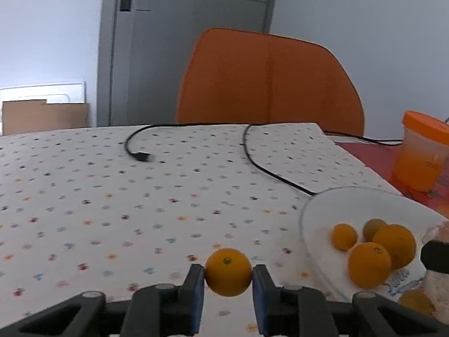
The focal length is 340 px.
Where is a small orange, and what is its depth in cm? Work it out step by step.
Pixel: (228, 271)
Opposite edges: (228, 248), (228, 297)
Size in the image = 297 - 248 = 49 px
True size ~ 2.3 cm
Depth = focal length * true size / size in the image = 340 * 2.3 / 49 = 16.0 cm
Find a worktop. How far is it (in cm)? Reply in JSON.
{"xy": [32, 208], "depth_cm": 28.4}
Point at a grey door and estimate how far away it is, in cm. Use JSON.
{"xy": [189, 5], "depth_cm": 144.7}
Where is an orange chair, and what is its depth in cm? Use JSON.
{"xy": [270, 82], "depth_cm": 76.8}
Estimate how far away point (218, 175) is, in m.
0.395
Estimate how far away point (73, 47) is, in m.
1.355
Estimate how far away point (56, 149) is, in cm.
39.5
